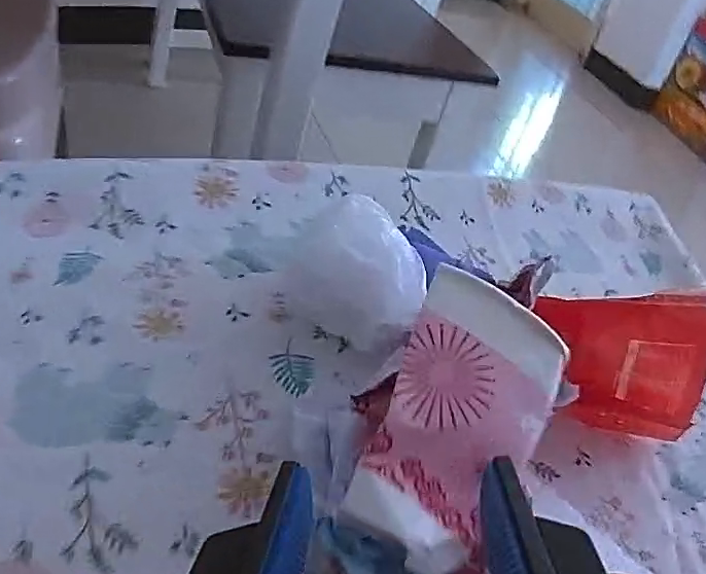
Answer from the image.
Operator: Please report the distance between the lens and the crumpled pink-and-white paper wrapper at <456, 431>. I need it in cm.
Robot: Maybe 17.3 centimetres.
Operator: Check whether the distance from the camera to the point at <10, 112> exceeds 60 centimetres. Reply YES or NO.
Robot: NO.
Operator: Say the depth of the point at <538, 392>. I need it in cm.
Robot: Looks like 18.3 centimetres.
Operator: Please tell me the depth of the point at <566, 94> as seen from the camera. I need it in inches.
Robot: Somewhere near 88.4 inches.
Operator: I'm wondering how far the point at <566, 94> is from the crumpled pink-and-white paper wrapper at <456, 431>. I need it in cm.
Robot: 234.6 centimetres
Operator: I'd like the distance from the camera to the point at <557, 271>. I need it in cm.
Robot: Its depth is about 36.6 centimetres.
